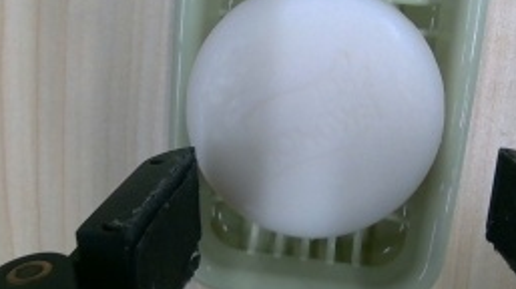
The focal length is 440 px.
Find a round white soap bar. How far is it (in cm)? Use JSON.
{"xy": [314, 99], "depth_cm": 10.3}
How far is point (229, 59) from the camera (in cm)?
10.4
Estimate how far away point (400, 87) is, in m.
0.10
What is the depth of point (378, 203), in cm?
10.9
